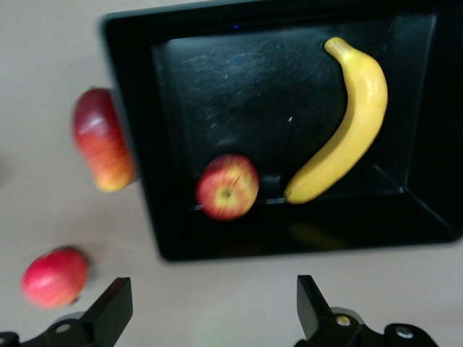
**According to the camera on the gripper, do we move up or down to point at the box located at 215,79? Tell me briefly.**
It's up.

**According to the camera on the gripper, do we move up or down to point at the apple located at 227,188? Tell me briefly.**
It's up.

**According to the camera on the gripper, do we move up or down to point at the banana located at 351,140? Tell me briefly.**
It's up.

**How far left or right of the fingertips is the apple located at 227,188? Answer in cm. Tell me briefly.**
Close to 0.3 cm right.

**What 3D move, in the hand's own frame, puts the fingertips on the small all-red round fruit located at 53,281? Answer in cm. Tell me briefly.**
Go 23.3 cm left, 9.8 cm down and 20.3 cm forward.

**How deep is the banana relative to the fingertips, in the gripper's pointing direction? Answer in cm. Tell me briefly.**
It's 14.7 cm.

